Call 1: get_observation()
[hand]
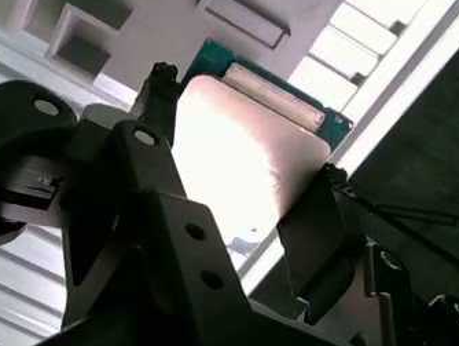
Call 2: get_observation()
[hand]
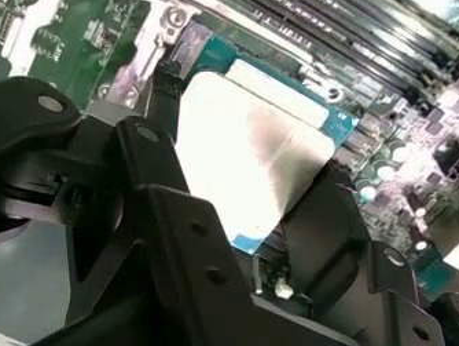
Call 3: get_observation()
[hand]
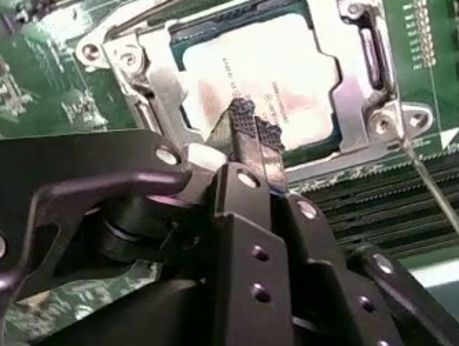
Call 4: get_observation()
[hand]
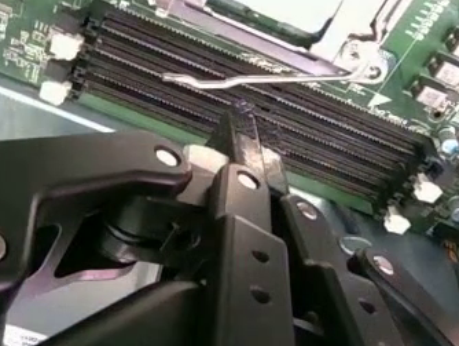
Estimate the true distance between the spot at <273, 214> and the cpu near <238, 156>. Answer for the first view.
Looks like 0.022 m.

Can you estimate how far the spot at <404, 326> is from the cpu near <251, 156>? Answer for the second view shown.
I get 0.066 m.

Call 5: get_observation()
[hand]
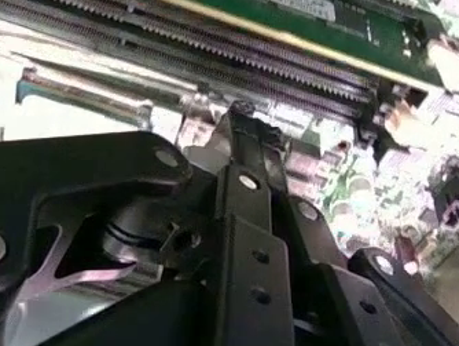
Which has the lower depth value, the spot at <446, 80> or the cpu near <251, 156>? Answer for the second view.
Should be the cpu near <251, 156>.

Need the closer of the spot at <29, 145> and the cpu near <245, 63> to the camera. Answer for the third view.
Should be the spot at <29, 145>.

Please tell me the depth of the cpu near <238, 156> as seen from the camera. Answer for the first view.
I'd say 0.143 m.

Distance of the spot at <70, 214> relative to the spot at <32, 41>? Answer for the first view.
About 0.290 m, straight-line.

